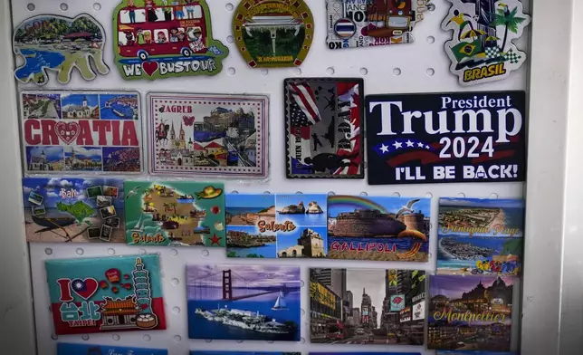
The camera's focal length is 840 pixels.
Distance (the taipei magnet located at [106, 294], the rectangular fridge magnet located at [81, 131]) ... 11 cm
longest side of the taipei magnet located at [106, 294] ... 7 cm
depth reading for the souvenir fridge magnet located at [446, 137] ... 53 cm
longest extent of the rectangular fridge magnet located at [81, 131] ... 8 cm
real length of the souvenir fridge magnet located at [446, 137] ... 10 cm
